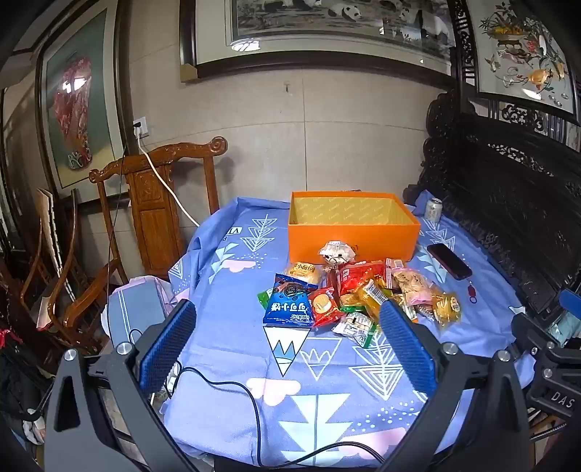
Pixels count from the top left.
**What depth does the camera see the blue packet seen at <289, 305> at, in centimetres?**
40.2

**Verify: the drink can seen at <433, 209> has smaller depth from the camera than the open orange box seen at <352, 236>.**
Nope.

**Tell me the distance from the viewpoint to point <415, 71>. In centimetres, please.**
54.6

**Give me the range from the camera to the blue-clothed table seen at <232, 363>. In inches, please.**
13.5

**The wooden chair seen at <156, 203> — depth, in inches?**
28.6

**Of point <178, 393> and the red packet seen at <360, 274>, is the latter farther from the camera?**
Yep.

